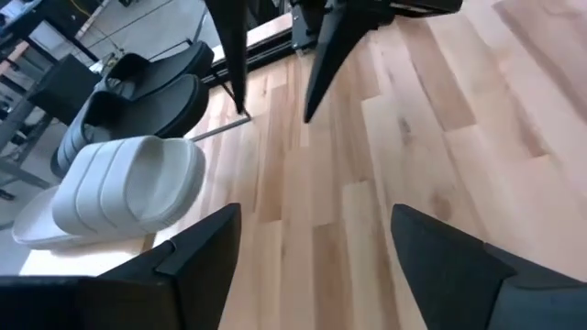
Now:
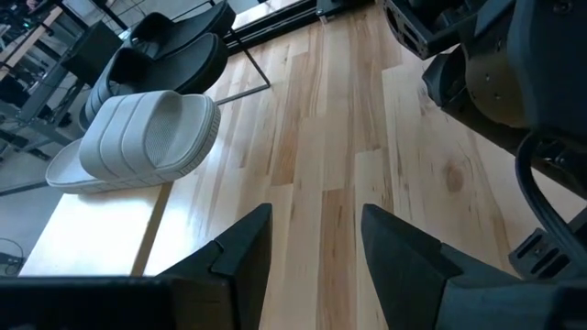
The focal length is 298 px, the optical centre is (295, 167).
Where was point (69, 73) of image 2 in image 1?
[36, 108]
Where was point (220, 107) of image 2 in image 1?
[200, 143]
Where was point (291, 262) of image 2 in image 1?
[285, 305]
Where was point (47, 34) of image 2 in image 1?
[11, 69]
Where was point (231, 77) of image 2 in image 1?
[210, 111]
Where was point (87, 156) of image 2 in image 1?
[61, 211]
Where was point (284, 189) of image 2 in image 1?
[273, 226]
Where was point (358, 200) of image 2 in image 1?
[349, 234]
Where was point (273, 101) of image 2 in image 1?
[255, 134]
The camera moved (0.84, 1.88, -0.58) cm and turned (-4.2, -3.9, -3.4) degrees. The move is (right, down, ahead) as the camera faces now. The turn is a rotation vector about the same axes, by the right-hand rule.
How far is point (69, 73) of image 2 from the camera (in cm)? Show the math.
Match in image 1: (36, 108)
Lens distortion: small
With the camera's turn undone = (36, 108) rotated by (4.2, 3.9, 3.4) degrees = (70, 75)
Parallax in y = 75 - 73 = 2 px, too small to triangulate
Depth ≈ 320.1 cm
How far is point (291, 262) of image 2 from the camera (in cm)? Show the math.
Match in image 1: (285, 305)
Lens distortion: small
With the camera's turn undone = (285, 305) rotated by (4.2, 3.9, 3.4) degrees = (298, 279)
Parallax in y = 279 - 262 = 17 px
Pixels from centre = 279 - 167 = 112 px
Depth = (focal length × move down - pixels from centre × move ahead) / parallax = (298 × 1.88 - 112 × (-0.58)) / 17 = (560.24 - (-64.96)) / 17 = 625.2 / 17 = 36.8 cm
